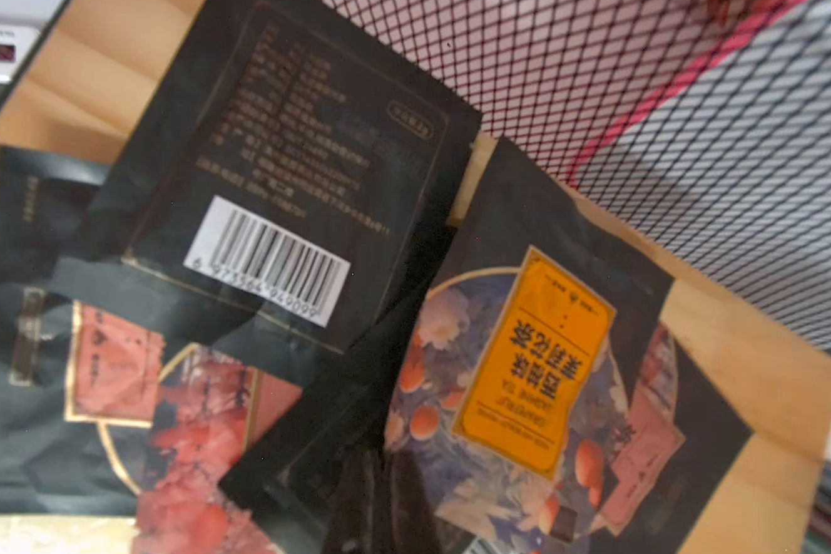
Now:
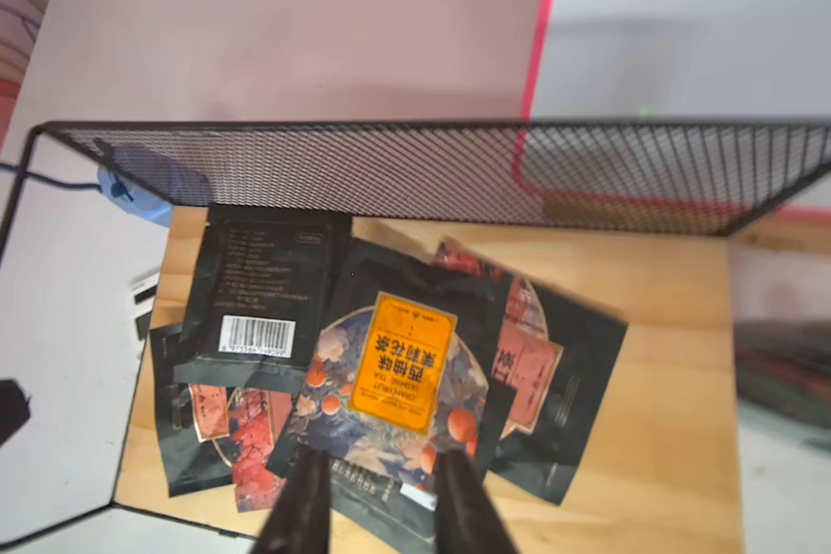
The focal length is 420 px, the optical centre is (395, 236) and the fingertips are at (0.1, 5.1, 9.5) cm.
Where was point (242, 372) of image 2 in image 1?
[220, 322]
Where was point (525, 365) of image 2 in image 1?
[640, 447]
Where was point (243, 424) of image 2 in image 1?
[186, 418]
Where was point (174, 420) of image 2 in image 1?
[15, 362]
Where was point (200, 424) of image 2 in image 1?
[79, 388]
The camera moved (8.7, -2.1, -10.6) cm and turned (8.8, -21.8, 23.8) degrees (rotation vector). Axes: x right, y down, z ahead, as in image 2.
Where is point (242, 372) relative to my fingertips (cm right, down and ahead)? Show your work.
Same point in image 1: (220, 322)
Lens distortion: small
Corrected for the turn = (220, 322) rotated by (-8.8, 21.8, -23.8) degrees = (442, 414)
Parallax in x = 442 - 242 = 200 px
Pixels from centre = 442 - 395 = 47 px
Depth = (focal length * move right - pixels from centre * move ahead) / parallax = (420 * 8.7 - 47 * (-10.6)) / 200 = (3654 - (-498.2)) / 200 = 4152.2 / 200 = 20.8 cm
Right of the camera: about -7.6 cm
Down from the camera: about 6.3 cm
Offset = (right, down, depth) - fingertips = (-7.6, 6.3, 20.8) - (0.1, 5.1, 9.5) = (-7.7, 1.2, 11.3) cm
Between the fingers? no
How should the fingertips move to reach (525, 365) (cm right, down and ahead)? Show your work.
Same point in image 1: (640, 447)
Lens distortion: small
Corrected for the turn = (640, 447) rotated by (-8.8, 21.8, -23.8) degrees = (1123, 425)
Parallax in x = 1123 - 525 = 598 px
Pixels from centre = 1123 - 395 = 728 px
Depth = (focal length * move right - pixels from centre * move ahead) / parallax = (420 * 8.7 - 728 * (-10.6)) / 598 = (3654 - (-7716.8)) / 598 = 11370.8 / 598 = 19.0 cm
Right of the camera: about 5.9 cm
Down from the camera: about 5.5 cm
Offset = (right, down, depth) - fingertips = (5.9, 5.5, 19.0) - (0.1, 5.1, 9.5) = (5.8, 0.4, 9.5) cm
Between the fingers? no
